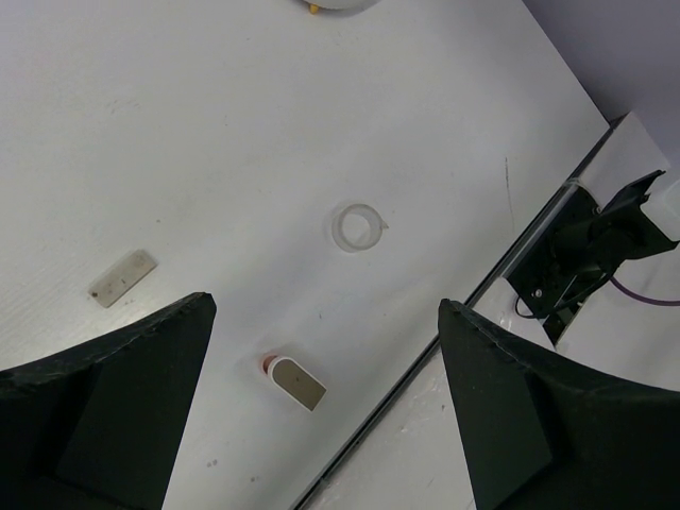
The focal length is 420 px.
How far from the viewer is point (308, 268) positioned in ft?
1.41

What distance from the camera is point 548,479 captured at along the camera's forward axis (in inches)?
2.83

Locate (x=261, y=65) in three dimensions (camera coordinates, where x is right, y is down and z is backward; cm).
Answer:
(-8.3, -20.6, -44.3)

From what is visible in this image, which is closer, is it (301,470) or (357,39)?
(301,470)

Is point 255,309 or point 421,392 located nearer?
point 255,309

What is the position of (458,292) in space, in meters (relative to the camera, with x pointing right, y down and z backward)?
(0.140, 0.040, -0.492)

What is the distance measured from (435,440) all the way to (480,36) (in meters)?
0.53

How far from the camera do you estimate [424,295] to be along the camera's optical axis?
474 mm

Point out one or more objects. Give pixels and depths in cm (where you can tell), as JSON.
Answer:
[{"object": "pale flat block", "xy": [122, 278], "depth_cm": 36.0}, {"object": "grey block", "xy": [295, 384], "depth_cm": 37.0}, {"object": "tape ring", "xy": [358, 227]}]

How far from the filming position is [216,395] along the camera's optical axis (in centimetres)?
37.8

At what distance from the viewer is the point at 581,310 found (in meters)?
0.56

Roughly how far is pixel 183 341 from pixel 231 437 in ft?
0.96

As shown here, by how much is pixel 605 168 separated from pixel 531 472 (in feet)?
2.18

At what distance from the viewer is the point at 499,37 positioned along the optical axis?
0.58 m

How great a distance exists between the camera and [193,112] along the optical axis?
1.342ft

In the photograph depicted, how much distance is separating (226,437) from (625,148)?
0.69 meters

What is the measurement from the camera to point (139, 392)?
0.323 ft

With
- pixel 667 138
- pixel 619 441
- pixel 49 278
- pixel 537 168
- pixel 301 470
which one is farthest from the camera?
pixel 667 138
